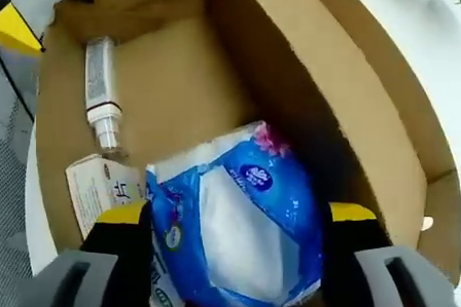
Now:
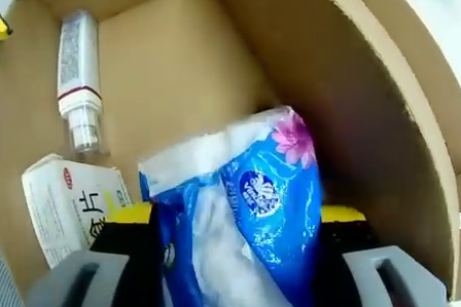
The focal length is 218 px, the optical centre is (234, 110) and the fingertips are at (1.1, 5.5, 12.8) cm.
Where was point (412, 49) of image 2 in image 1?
[386, 76]
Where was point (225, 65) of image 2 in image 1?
[221, 86]
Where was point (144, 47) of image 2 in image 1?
[156, 71]
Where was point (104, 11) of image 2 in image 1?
[121, 36]
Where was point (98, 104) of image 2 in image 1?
[120, 115]
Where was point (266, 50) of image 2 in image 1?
[252, 76]
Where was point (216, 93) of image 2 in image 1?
[214, 110]
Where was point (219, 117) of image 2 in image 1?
[215, 128]
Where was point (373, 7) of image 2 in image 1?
[351, 38]
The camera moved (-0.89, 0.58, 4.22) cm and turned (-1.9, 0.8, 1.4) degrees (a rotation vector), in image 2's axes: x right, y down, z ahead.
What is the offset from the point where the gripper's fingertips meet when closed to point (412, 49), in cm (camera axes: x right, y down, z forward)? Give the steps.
Same point in image 1: (386, 76)
Lens distortion: too large to triangulate
Estimated depth ≈ 14.1 cm
Right of the camera ≈ 15.9 cm
Down from the camera ≈ -5.5 cm
From the fingertips = (right, down, depth) - fingertips = (15.9, -5.5, 14.1) - (1.1, 5.5, 12.8) = (14.8, -11.0, 1.3) cm
If I closed now, would that point be between the fingertips? no
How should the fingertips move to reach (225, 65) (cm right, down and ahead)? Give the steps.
Same point in image 1: (221, 86)
Lens distortion: too large to triangulate
Estimated depth ≈ 15.3 cm
Right of the camera = (x - centre x) · depth / focal length = (225 - 234) · 15.3 / 218 = -0.6 cm
Down from the camera = (y - centre y) · depth / focal length = (65 - 110) · 15.3 / 218 = -3.2 cm
From the fingertips = (right, down, depth) - fingertips = (-0.6, -3.2, 15.3) - (1.1, 5.5, 12.8) = (-1.7, -8.7, 2.5) cm
If I closed now, would that point be between the fingertips? no
